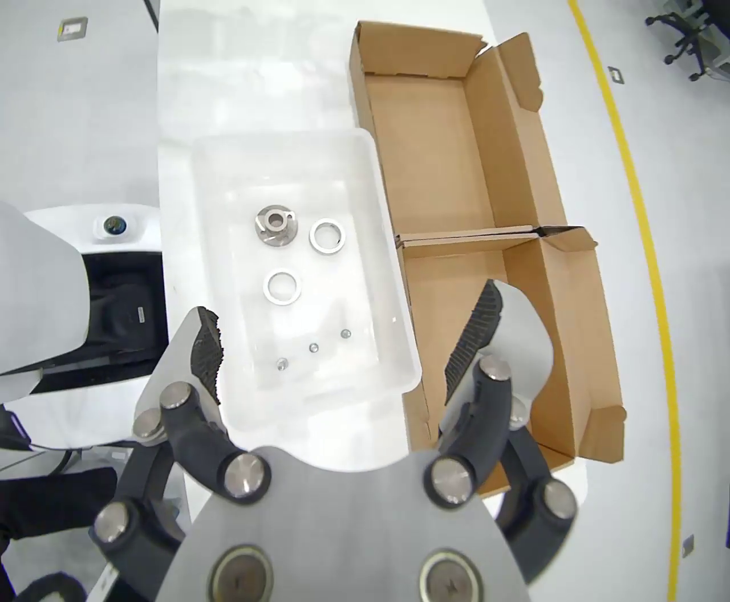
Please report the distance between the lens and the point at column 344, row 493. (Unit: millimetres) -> The point at column 344, row 493 sits about 55 millimetres away.
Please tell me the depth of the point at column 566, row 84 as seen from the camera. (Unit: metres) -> Roughly 1.432 metres from the viewpoint.
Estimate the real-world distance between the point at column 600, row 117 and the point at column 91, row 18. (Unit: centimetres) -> Just about 258.9 centimetres.
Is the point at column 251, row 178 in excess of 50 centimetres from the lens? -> No.
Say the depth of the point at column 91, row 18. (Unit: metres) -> About 0.991 metres from the camera.
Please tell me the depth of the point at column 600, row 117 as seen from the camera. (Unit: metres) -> Its depth is about 1.439 metres.
